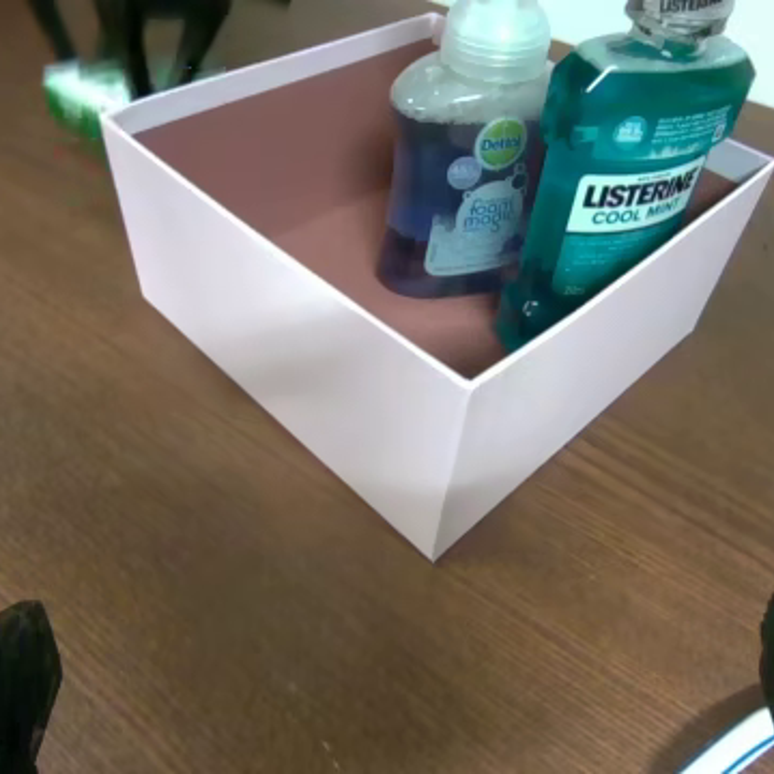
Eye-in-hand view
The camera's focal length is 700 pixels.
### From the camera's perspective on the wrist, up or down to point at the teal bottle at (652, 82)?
Up in the wrist-cam view.

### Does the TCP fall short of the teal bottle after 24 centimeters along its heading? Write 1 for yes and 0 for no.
0

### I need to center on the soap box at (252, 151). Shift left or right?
Left, I think.

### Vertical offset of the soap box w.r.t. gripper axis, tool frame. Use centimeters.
The soap box is 3.5 centimeters up.

